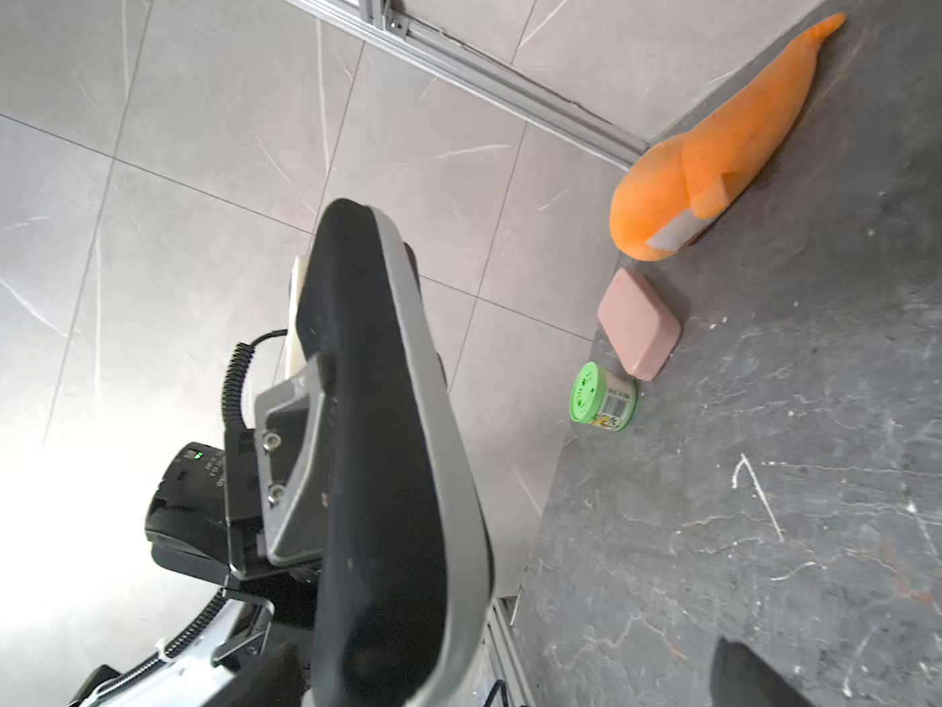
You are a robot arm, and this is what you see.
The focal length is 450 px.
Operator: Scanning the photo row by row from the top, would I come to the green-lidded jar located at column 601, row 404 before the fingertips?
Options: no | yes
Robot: yes
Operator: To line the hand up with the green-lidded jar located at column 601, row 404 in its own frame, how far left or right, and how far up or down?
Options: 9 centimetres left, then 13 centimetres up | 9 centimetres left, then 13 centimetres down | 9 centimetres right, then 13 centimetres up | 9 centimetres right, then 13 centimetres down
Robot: 9 centimetres right, then 13 centimetres down
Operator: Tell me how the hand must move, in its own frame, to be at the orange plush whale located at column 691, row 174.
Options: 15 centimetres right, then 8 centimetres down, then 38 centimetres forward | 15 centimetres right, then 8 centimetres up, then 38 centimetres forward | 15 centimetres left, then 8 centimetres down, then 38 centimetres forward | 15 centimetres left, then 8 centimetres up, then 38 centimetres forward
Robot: 15 centimetres right, then 8 centimetres up, then 38 centimetres forward
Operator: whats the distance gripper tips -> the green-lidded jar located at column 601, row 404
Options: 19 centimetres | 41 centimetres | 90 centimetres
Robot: 41 centimetres
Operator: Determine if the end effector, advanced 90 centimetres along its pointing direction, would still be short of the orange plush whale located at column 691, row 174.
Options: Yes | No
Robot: No
